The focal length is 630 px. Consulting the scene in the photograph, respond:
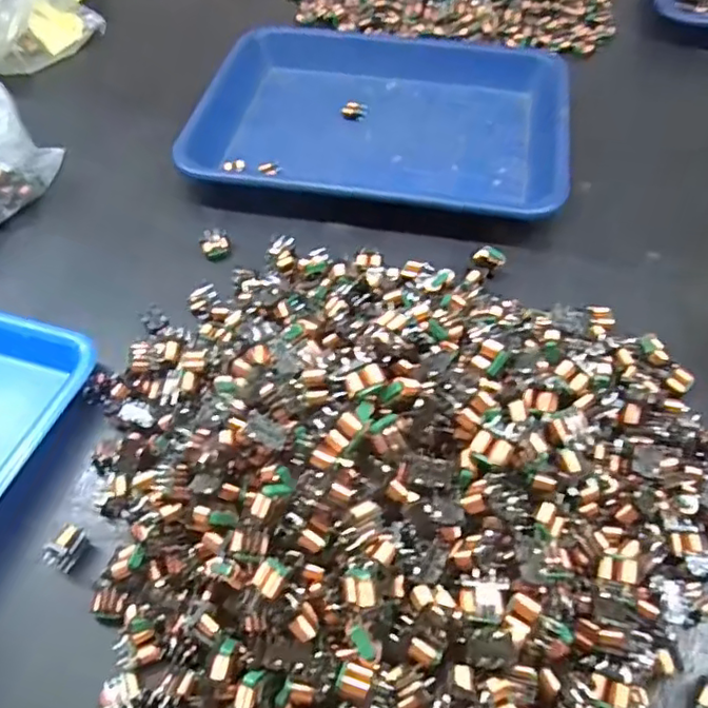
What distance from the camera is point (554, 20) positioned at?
680 millimetres

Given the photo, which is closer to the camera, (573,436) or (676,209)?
(573,436)

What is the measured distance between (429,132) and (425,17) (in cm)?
17.7

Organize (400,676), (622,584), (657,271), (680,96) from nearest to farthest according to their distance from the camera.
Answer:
1. (400,676)
2. (622,584)
3. (657,271)
4. (680,96)

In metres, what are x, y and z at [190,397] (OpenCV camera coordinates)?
(-0.097, 0.026, 0.372)

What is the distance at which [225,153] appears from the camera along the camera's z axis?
0.58 metres

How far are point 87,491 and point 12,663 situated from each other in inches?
3.86

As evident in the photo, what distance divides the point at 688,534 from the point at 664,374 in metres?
0.11

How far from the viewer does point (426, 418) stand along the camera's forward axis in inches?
12.38

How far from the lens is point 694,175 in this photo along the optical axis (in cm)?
55.0

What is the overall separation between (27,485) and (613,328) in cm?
41.2

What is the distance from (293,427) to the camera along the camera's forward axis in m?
0.32

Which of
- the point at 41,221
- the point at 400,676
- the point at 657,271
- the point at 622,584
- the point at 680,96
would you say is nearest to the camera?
the point at 400,676

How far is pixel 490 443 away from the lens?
308 millimetres

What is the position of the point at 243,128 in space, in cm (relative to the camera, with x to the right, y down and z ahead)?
(-10.6, -21.7, 60.2)

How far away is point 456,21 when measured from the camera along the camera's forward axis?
68.7 centimetres

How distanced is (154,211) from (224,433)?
0.38 m

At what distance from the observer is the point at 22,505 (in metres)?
0.39

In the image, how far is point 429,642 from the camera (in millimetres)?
273

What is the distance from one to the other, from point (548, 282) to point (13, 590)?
1.392ft

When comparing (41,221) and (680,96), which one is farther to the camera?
(680,96)

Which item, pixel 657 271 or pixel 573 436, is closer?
pixel 573 436

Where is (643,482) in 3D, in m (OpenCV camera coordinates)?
(0.156, 0.069, 0.338)
